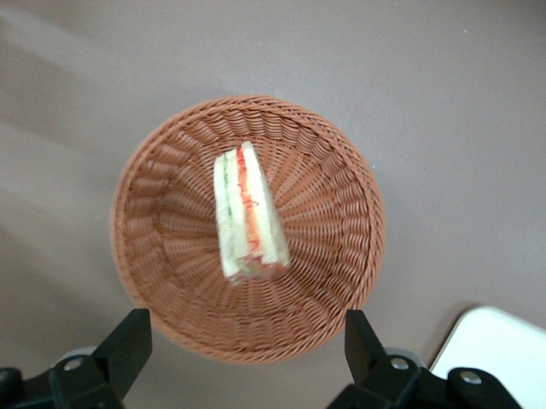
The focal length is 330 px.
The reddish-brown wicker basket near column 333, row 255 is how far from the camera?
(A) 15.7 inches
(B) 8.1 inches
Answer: A
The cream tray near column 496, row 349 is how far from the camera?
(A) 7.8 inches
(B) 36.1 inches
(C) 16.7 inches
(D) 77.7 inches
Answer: C
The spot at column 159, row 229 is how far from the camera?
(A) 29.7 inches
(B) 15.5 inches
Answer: B
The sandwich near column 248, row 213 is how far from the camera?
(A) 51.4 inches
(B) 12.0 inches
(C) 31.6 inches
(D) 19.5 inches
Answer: B
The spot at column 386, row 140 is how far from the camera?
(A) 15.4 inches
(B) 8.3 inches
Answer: A
